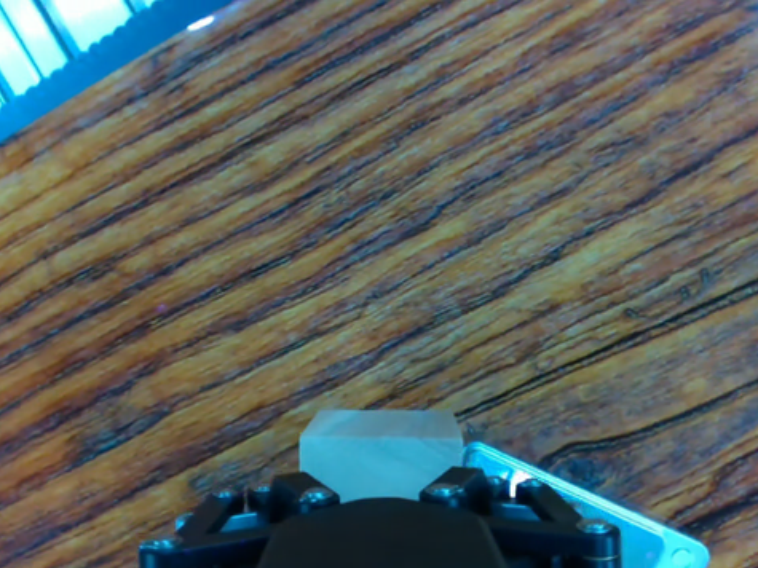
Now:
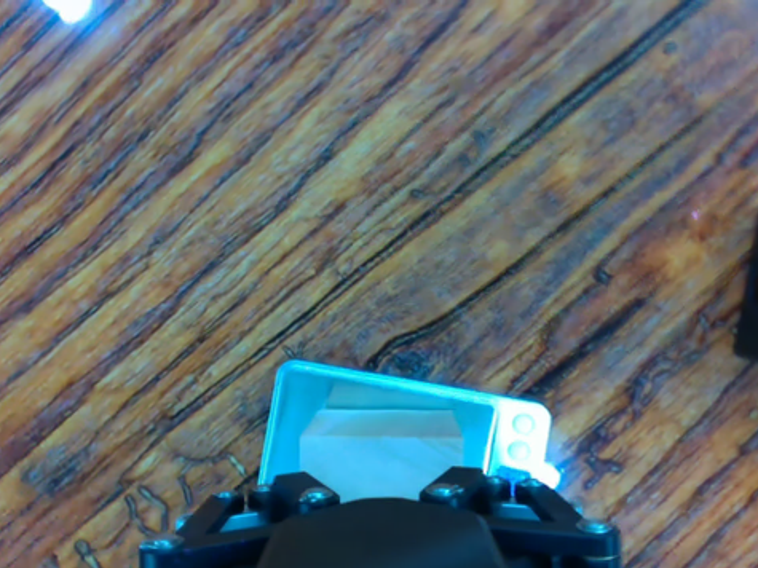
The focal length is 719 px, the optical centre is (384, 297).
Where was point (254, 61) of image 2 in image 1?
[508, 152]
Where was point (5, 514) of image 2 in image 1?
[163, 513]
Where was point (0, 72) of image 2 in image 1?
[268, 102]
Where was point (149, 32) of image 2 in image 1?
[416, 102]
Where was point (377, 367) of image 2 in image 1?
[550, 466]
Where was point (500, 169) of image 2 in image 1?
[716, 311]
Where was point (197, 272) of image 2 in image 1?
[403, 333]
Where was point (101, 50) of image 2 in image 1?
[369, 106]
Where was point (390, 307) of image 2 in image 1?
[578, 412]
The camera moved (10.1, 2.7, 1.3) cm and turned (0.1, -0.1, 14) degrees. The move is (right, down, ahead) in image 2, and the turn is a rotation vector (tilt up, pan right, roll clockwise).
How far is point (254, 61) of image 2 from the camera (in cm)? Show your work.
In image 1: (508, 152)
Lens distortion: small
Corrected for the turn = (508, 152) rotated by (-0.1, 0.1, -14) degrees = (471, 127)
Disparity in x = 471 - 254 = 217 px
Pixels from centre = 471 - 384 = 87 px
Depth = (focal length * move right - pixels from centre * move ahead) / disparity = (719 * 10.1 - 87 * 1.3) / 217 = (7261.9 - 113.1) / 217 = 7148.8 / 217 = 32.9 cm
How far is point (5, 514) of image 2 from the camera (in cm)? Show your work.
In image 1: (163, 513)
Lens distortion: small
Corrected for the turn = (163, 513) rotated by (-0.1, 0.1, -14) degrees = (223, 561)
Disparity in x = 223 - 5 = 218 px
Pixels from centre = 223 - 384 = -161 px
Depth = (focal length * move right - pixels from centre * move ahead) / disparity = (719 * 10.1 - (-161) * 1.3) / 218 = (7261.9 - (-209.3)) / 218 = 7471.2 / 218 = 34.3 cm
